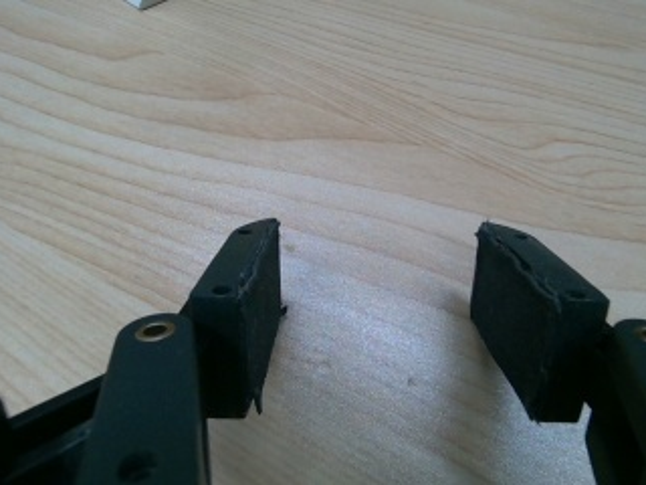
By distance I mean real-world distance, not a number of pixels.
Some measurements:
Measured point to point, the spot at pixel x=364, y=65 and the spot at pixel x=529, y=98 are 6.1 cm apart.
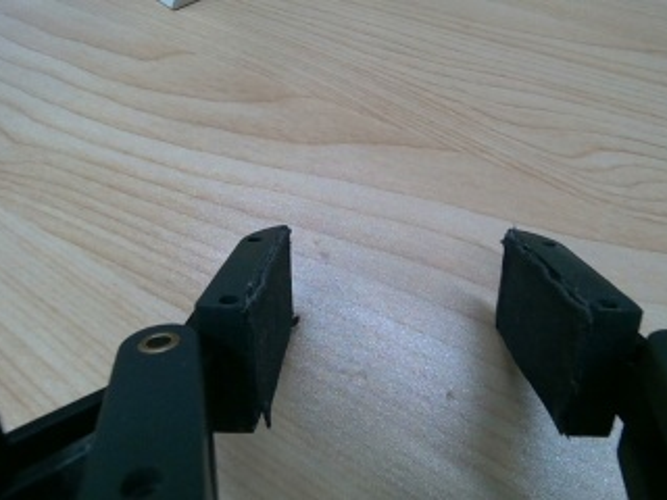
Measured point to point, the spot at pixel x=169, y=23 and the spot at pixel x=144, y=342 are 16.2 cm apart.
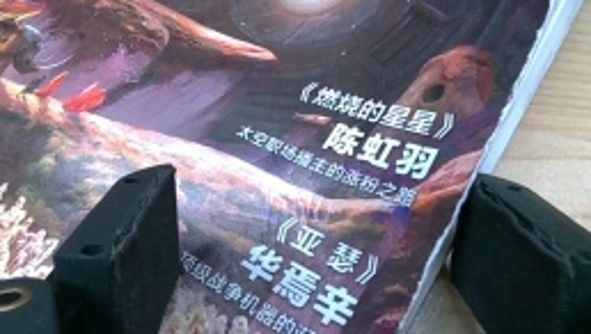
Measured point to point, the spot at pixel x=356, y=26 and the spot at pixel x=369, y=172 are 4.0 cm apart.
